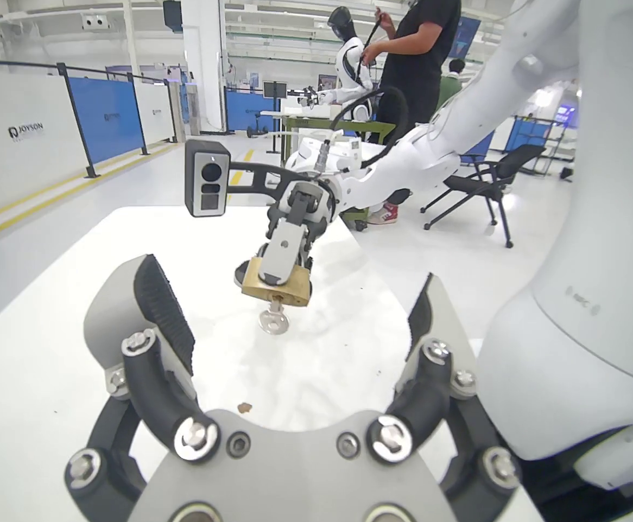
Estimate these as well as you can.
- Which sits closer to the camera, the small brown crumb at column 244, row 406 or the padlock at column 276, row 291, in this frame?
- The padlock is nearer.
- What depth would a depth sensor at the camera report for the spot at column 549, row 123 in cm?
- It's roughly 476.4 cm from the lens.
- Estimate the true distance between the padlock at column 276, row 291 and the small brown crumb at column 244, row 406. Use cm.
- Roughly 16.3 cm in a straight line.
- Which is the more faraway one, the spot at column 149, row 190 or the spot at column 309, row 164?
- It would be the spot at column 149, row 190.
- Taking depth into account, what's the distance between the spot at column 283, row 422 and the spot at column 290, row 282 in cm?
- Looks like 16.3 cm.
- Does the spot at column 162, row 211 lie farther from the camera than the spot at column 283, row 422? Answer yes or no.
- Yes
